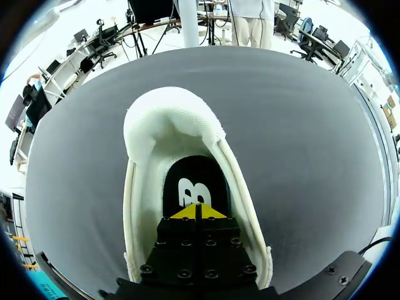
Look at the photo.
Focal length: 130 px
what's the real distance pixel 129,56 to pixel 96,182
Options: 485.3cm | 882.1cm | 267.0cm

267.0cm

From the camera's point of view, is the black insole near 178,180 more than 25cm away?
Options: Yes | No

No

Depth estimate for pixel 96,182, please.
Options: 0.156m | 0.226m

0.156m

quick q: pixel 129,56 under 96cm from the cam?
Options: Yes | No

No

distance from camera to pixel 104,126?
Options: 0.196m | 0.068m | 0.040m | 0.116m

0.196m

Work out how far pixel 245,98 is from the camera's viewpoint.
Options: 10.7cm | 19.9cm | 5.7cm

19.9cm

